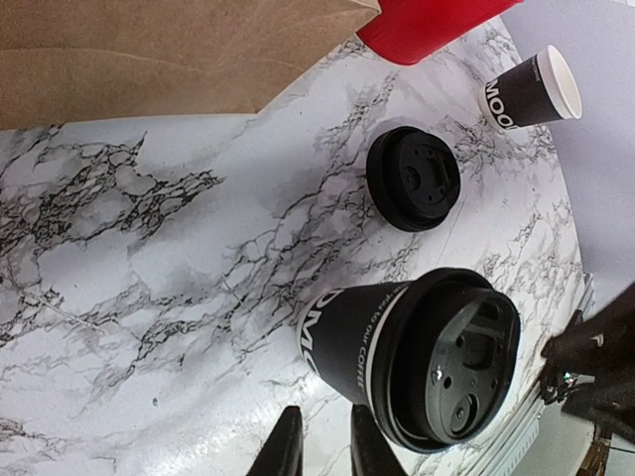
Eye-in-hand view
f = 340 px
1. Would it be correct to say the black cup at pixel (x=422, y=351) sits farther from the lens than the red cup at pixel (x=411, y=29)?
no
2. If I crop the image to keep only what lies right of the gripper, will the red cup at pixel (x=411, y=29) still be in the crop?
yes
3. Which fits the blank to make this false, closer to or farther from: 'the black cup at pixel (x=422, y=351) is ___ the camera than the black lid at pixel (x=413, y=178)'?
farther from
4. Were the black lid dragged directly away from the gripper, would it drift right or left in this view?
right
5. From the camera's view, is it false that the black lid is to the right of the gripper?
no
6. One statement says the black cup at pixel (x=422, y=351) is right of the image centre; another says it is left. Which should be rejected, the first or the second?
the second
